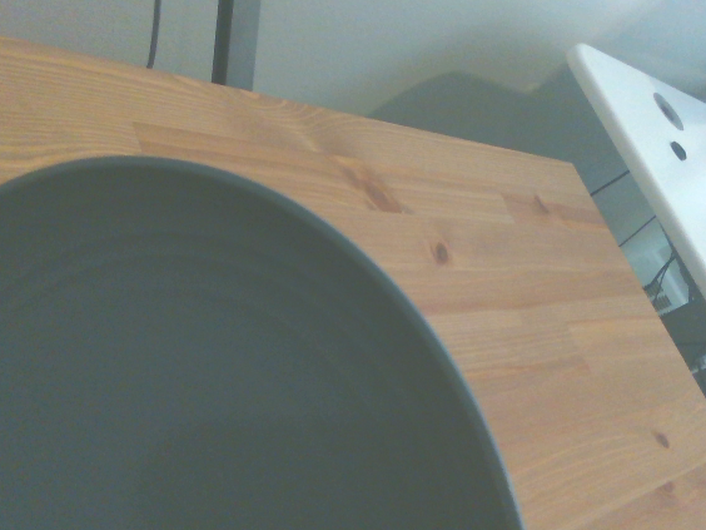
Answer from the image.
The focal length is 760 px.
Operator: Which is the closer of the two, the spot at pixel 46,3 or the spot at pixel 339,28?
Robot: The spot at pixel 46,3.
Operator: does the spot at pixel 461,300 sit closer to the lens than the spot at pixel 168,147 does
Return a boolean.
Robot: False
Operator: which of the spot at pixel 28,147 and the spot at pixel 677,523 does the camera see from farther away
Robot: The spot at pixel 677,523.
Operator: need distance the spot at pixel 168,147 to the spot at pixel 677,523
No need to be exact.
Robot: 50 centimeters.
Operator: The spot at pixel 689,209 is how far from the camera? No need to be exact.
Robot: 127 centimeters.
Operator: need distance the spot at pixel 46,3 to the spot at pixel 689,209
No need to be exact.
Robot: 102 centimeters.
